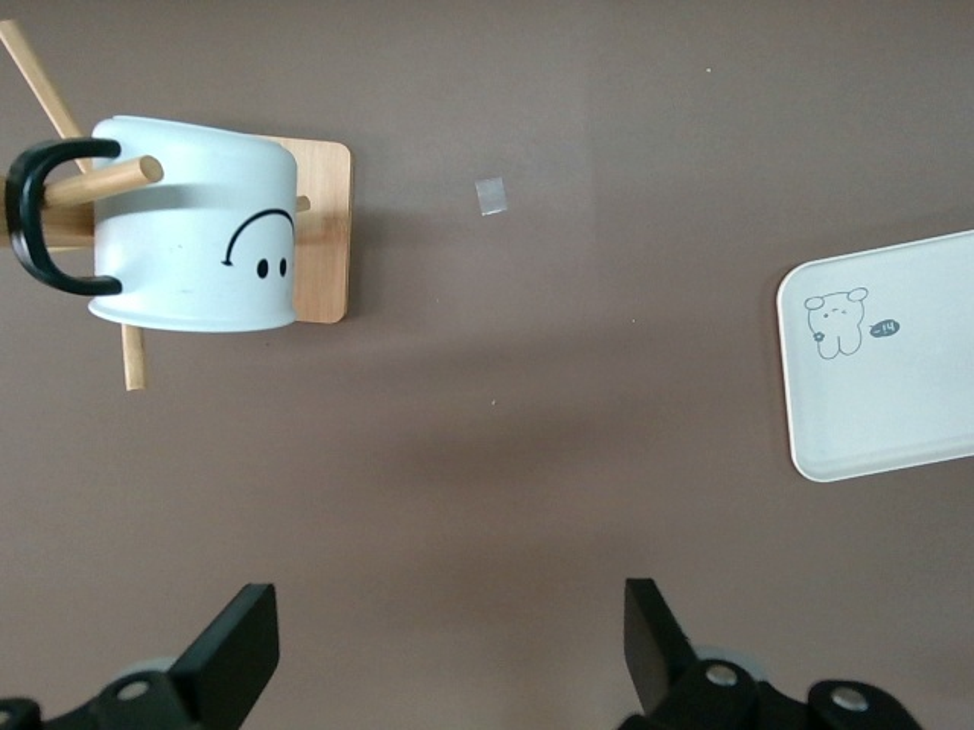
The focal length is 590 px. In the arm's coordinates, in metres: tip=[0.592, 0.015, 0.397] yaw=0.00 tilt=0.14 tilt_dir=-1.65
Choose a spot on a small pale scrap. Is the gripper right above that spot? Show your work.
Small pale scrap: pixel (492, 196)
Going straight down, the gripper lands at: (484, 341)
Error right in the picture ≈ 0.010 m
Error up in the picture ≈ 0.130 m
Picture right, in the arm's axes = (cos(yaw), sin(yaw)) = (cos(0.00), sin(0.00)) = (1.000, 0.000)
Picture up, in the arm's axes = (-sin(yaw), cos(yaw)) = (0.000, 1.000)
Move = error right × picture right + error up × picture up = 0.010 × (1.000, 0.000) + 0.130 × (0.000, 1.000) = (0.010, 0.130) m
Target = tip + move = (0.592, 0.015) + (0.010, 0.130) = (0.602, 0.145) m
Length of the move = √(0.010² + 0.130²) = 0.130 m
Lined up (within 0.02 m)? 0.130 ≥ 0.02, so no
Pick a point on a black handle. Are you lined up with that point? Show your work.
Black handle: pixel (28, 171)
Going straight down, the gripper lands at: (484, 341)
Error right in the picture ≈ -0.151 m
Error up in the picture ≈ 0.124 m
Picture right, in the arm's axes = (cos(yaw), sin(yaw)) = (cos(0.00), sin(0.00)) = (1.000, 0.000)
Picture up, in the arm's axes = (-sin(yaw), cos(yaw)) = (0.000, 1.000)
Move = error right × picture right + error up × picture up = -0.151 × (1.000, 0.000) + 0.124 × (0.000, 1.000) = (-0.151, 0.124) m
Target = tip + move = (0.592, 0.015) + (-0.151, 0.124) = (0.441, 0.139) m
Length of the move = √((-0.151)² + 0.124²) = 0.195 m
Lined up (within 0.02 m)? 0.195 ≥ 0.02, so no
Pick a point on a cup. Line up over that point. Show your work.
Cup: pixel (194, 247)
Going straight down, the gripper lands at: (484, 341)
Error right in the picture ≈ -0.109 m
Error up in the picture ≈ 0.096 m
Picture right, in the arm's axes = (cos(yaw), sin(yaw)) = (cos(0.00), sin(0.00)) = (1.000, 0.000)
Picture up, in the arm's axes = (-sin(yaw), cos(yaw)) = (0.000, 1.000)
Move = error right × picture right + error up × picture up = -0.109 × (1.000, 0.000) + 0.096 × (0.000, 1.000) = (-0.109, 0.096) m
Target = tip + move = (0.592, 0.015) + (-0.109, 0.096) = (0.483, 0.111) m
Length of the move = √((-0.109)² + 0.096²) = 0.145 m
Lined up to begin with (within 0.02 m)? 0.145 ≥ 0.02, so no
